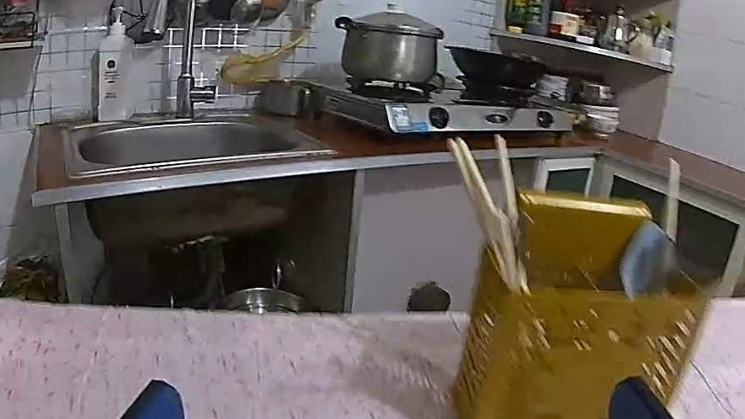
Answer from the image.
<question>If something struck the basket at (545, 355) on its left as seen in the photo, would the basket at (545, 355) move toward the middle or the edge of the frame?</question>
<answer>The edge.</answer>
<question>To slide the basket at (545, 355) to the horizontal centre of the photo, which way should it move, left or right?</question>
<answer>Left.</answer>
